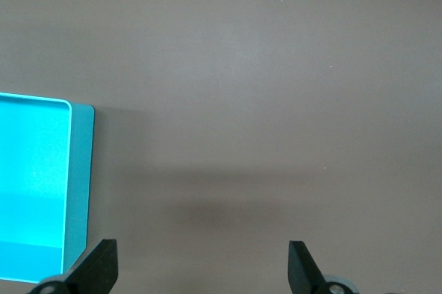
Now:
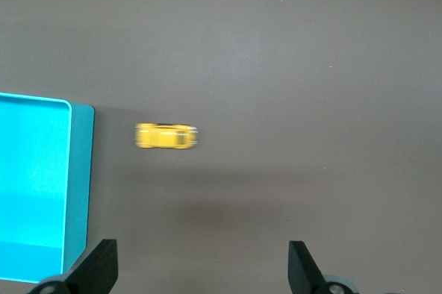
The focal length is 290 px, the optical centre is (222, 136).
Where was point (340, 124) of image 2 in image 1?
[340, 124]
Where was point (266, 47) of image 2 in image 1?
[267, 47]
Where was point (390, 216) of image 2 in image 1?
[390, 216]
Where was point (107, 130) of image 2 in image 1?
[108, 130]
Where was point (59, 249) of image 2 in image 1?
[59, 249]
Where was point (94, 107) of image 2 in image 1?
[94, 107]
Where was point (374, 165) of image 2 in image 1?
[374, 165]
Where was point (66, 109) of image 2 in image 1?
[67, 109]
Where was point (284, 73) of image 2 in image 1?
[284, 73]
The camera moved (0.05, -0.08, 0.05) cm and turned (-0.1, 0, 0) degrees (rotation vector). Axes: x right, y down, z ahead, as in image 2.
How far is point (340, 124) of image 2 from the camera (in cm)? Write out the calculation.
In image 1: (340, 124)
Lens distortion: small
Corrected for the turn = (340, 124) rotated by (0.1, 0, 0) degrees = (340, 123)
Disparity in y = 123 − 124 = -1 px, too small to triangulate
Depth by eye ≈ 53.8 cm
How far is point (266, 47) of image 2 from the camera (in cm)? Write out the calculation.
In image 1: (267, 47)
Lens distortion: small
Corrected for the turn = (267, 47) rotated by (0.1, 0, 0) degrees = (267, 46)
Disparity in x = 267 − 266 = 1 px, too small to triangulate
Depth by eye ≈ 52.5 cm
